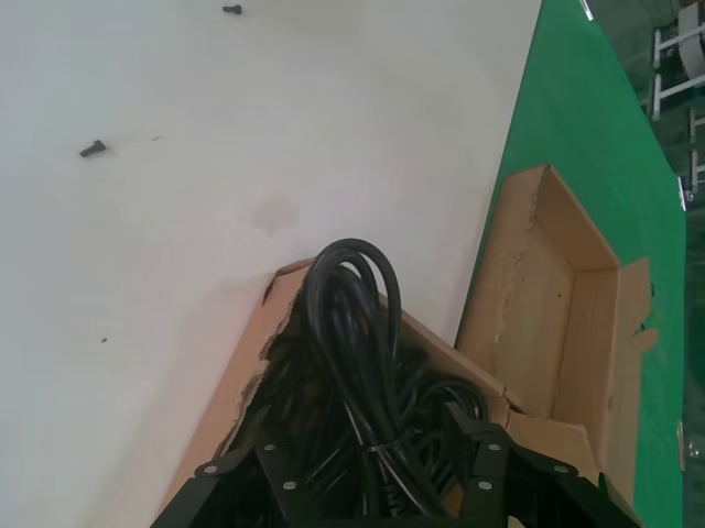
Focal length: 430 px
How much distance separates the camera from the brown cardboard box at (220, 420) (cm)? 19.4 centimetres
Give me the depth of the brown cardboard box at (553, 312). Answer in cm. 48.8 centimetres
